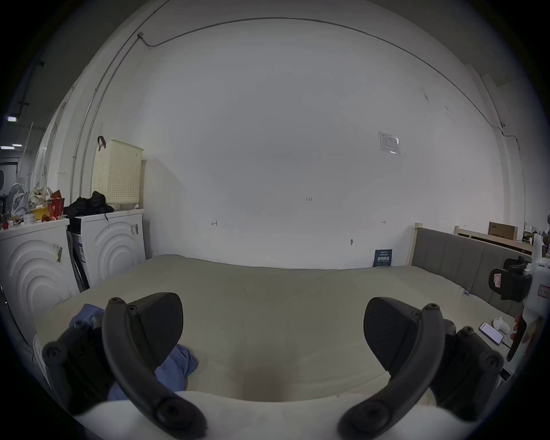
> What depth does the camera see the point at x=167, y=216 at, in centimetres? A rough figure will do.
109 centimetres
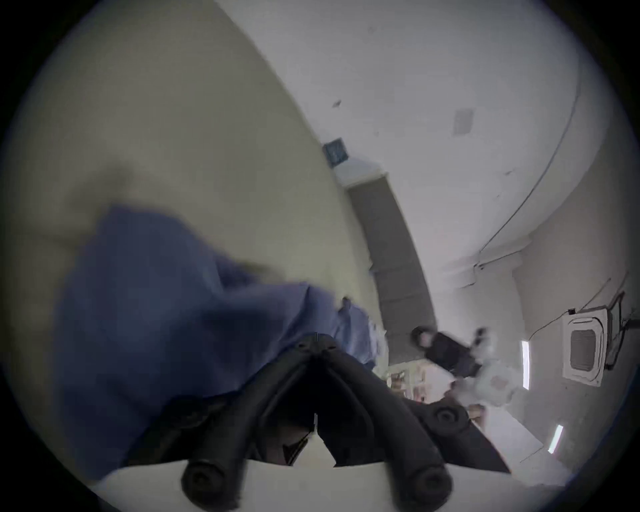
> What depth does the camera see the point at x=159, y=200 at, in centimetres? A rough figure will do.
9 centimetres
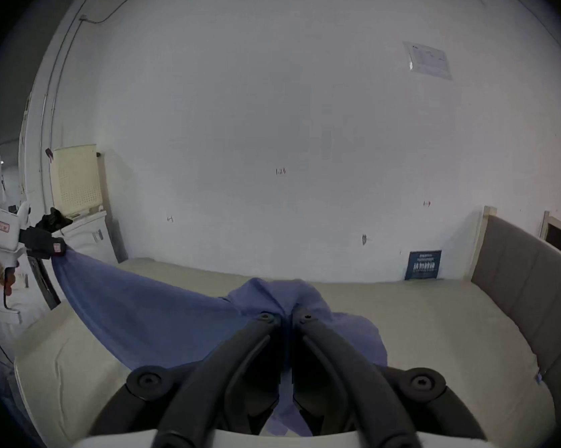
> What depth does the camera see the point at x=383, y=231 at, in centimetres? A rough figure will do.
71 centimetres
